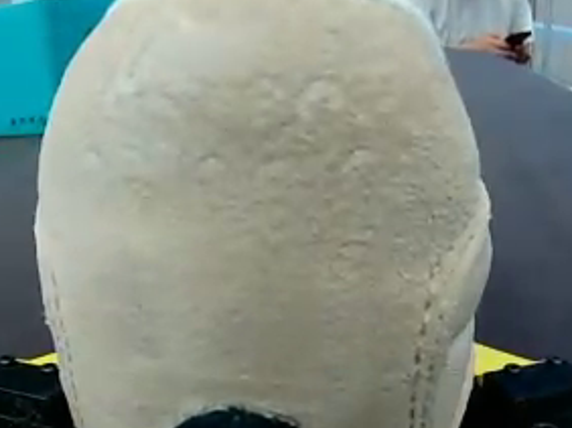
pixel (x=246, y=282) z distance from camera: 4.9 cm
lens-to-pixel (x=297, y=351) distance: 5.0 cm
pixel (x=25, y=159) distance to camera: 32.9 cm
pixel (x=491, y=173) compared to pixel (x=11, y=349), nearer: Pixel (x=11, y=349)
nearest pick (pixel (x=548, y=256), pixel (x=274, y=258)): Pixel (x=274, y=258)
